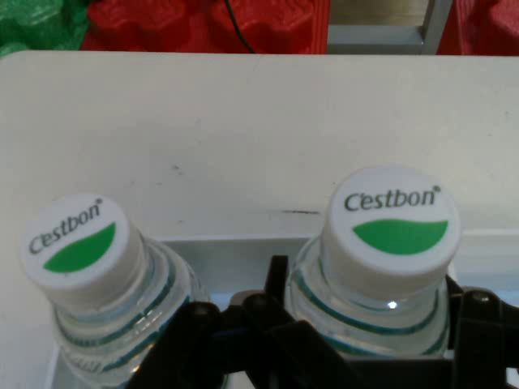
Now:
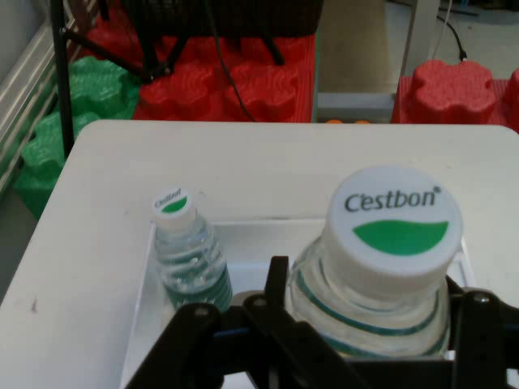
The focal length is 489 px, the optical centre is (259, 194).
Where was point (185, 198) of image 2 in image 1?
[111, 221]
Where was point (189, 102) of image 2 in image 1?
[159, 26]
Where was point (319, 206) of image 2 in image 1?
hidden
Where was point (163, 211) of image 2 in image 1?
[49, 259]
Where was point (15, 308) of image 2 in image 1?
out of view
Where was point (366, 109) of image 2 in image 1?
[386, 45]
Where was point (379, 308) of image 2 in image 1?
moved
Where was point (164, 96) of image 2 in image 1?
[122, 18]
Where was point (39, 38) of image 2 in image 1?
out of view
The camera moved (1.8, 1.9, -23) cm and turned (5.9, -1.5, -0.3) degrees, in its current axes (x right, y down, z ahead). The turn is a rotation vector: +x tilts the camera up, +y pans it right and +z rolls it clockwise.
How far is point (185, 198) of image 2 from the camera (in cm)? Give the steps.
Match in image 1: (111, 221)
Lens distortion: small
Corrected for the turn = (111, 221) rotated by (-5.9, 1.5, 0.3) degrees = (123, 271)
Parallax in y = 271 − 198 = 73 px
Pixels from centre = 271 − 194 = 77 px
Depth = (focal length × move down − pixels from centre × move ahead) ÷ parallax = (489 × 1.9 − 77 × (-23)) ÷ 73 = (929.1 − (-1771)) ÷ 73 = 2700.1 ÷ 73 = 37.0 cm
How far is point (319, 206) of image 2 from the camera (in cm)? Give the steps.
Match in image 1: hidden, so can't triangulate
Depth by eye ≈ 59.4 cm
